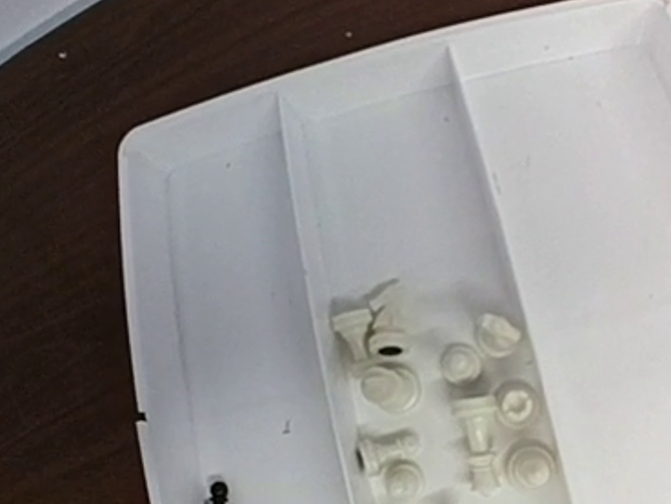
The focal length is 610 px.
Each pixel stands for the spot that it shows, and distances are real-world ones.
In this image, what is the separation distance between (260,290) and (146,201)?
0.073m

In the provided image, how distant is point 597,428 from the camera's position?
225mm

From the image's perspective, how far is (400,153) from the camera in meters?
0.286

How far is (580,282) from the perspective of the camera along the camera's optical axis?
0.245 m

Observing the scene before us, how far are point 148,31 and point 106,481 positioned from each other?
266mm

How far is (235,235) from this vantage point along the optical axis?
29.8 centimetres

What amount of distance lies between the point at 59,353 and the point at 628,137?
1.025ft

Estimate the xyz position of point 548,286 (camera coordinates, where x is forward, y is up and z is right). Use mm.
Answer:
(249, -14, 90)

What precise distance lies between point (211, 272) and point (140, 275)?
0.125 feet

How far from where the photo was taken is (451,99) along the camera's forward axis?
0.287 m

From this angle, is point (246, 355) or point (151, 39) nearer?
point (246, 355)

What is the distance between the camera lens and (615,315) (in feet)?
0.777

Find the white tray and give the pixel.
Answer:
[628,221]

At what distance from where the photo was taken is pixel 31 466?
30.0 centimetres

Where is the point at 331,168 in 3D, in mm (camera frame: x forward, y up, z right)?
(294, 40, -2)

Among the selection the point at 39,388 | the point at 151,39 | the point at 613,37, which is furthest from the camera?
the point at 151,39

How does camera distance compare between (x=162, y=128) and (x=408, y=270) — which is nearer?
(x=408, y=270)

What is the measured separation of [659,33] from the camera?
0.246 m
